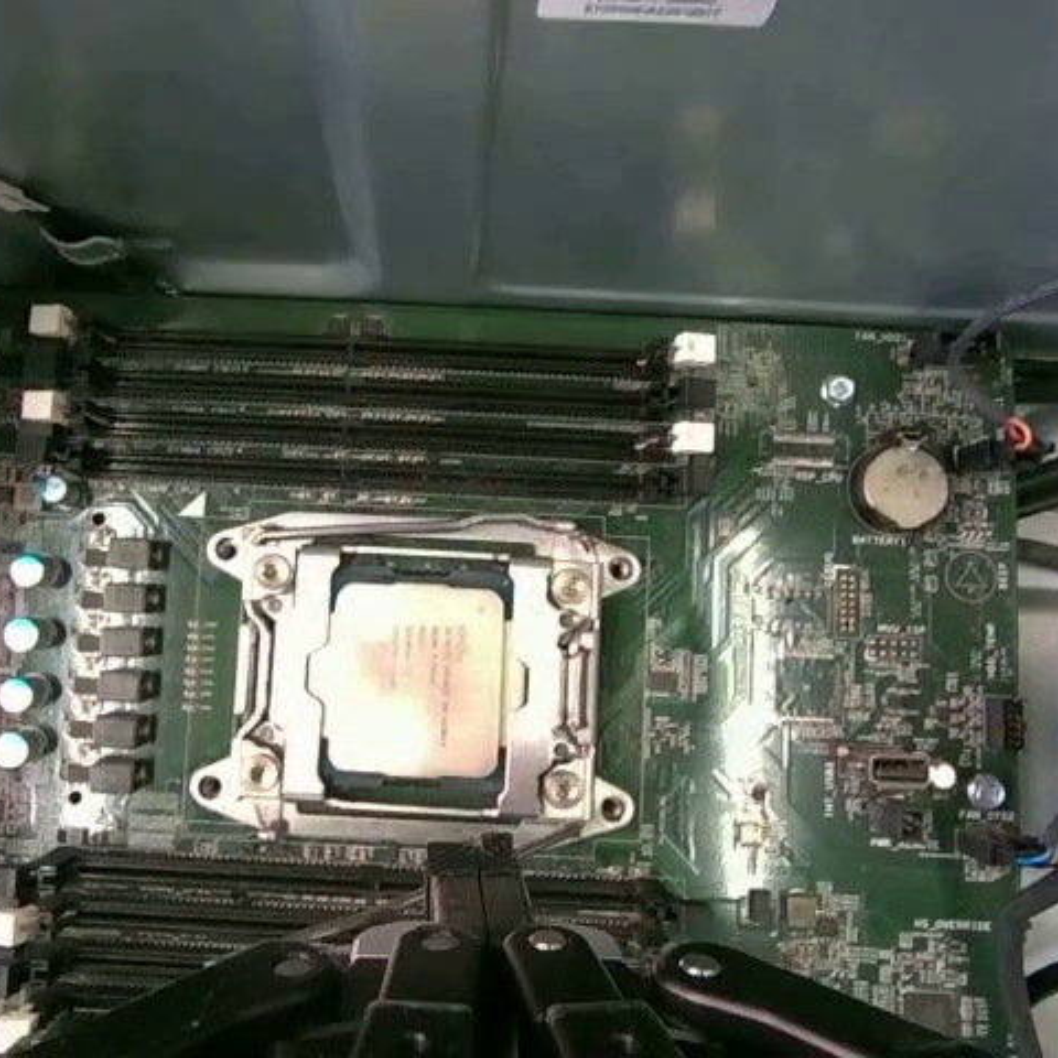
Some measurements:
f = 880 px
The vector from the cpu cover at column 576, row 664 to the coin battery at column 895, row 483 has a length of 9cm.
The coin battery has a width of 2cm.
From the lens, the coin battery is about 20cm away.
